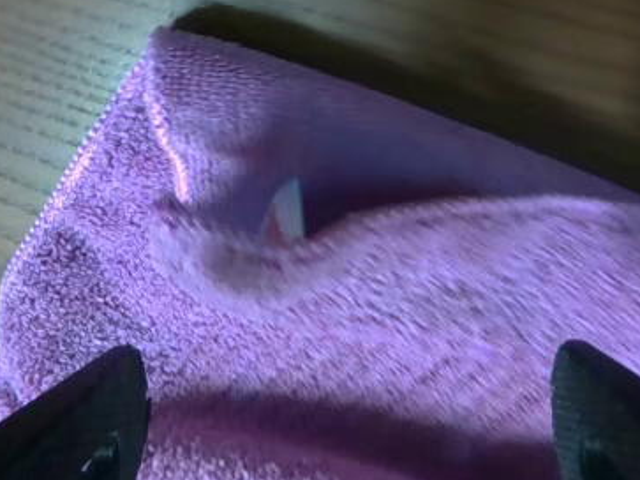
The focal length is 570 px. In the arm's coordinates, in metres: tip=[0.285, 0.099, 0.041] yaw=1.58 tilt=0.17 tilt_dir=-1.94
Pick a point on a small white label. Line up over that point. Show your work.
Small white label: pixel (288, 209)
Spot straight below the gripper: (371, 257)
Error right in the image ≈ -0.020 m
Error up in the image ≈ 0.010 m
Image right, in the arm's axes = (cos(yaw), sin(yaw)) = (cos(1.58), sin(1.58)) = (-0.009, 1.000)
Image up, in the arm's axes = (-sin(yaw), cos(yaw)) = (-1.000, -0.009)
Move = error right · image right + error up · image up = -0.020 · (-0.009, 1.000) + 0.010 · (-1.000, -0.009) = (-0.010, -0.020) m
Target = tip + move = (0.285, 0.099) + (-0.010, -0.020) = (0.275, 0.079) m
Length of the move = √((-0.010)² + (-0.020)²) = 0.022 m
Lined up already (within 0.02 m)? 0.022 ≥ 0.02, so no
